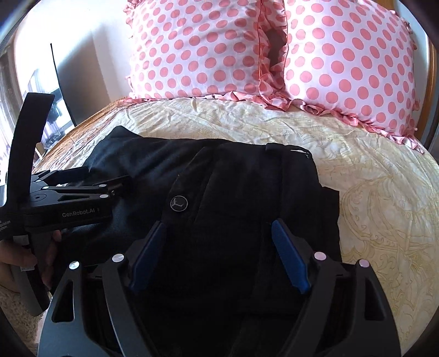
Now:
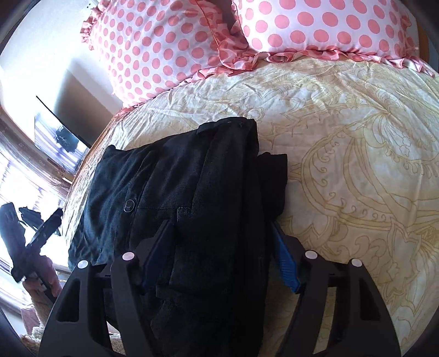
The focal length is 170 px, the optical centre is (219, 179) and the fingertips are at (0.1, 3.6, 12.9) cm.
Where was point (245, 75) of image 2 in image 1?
[281, 114]
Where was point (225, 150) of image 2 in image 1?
[301, 174]
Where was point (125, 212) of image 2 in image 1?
[174, 211]
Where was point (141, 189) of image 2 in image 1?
[201, 187]
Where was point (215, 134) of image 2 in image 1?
[282, 157]
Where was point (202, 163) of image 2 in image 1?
[280, 180]
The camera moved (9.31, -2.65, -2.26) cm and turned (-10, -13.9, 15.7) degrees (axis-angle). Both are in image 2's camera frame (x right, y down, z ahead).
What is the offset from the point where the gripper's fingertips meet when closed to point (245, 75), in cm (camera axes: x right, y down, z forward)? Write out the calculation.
Match in image 1: (281, 114)
Lens distortion: large, but it mostly cancels out here
Corrected for the turn = (281, 114) rotated by (10, 13.9, -15.7) degrees = (312, 41)
Parallax in x = 312 - 245 = 67 px
Pixels from centre = 312 - 219 = 93 px
Depth = (focal length × move right - pixels from centre × move ahead) / parallax = (170 × 9.31 - 93 × (-2.26)) / 67 = (1582.7 - (-210.18)) / 67 = 1792.88 / 67 = 26.8 cm
Right of the camera ≈ 4.8 cm
Down from the camera ≈ -18.9 cm
From the fingertips = (right, down, depth) - fingertips = (4.8, -18.9, 26.8) - (0.1, 3.6, 12.9) = (4.7, -22.5, 13.9) cm
Would closing now pinch that exact spot? no
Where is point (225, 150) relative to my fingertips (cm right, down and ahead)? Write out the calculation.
Match in image 1: (301, 174)
Lens distortion: small
Corrected for the turn = (301, 174) rotated by (10, 13.9, -15.7) degrees = (354, 107)
Parallax in x = 354 - 225 = 129 px
Pixels from centre = 354 - 219 = 135 px
Depth = (focal length × move right - pixels from centre × move ahead) / parallax = (170 × 9.31 - 135 × (-2.26)) / 129 = (1582.7 - (-305.1)) / 129 = 1887.8 / 129 = 14.6 cm
Right of the camera = (x - centre x) × depth / focal length = (225 - 219) × 14.6 / 170 = 0.5 cm
Down from the camera = (y - centre y) × depth / focal length = (150 - 179) × 14.6 / 170 = -2.5 cm
From the fingertips = (right, down, depth) - fingertips = (0.5, -2.5, 14.6) - (0.1, 3.6, 12.9) = (0.4, -6.1, 1.7) cm
Would closing now pinch that exact spot? no
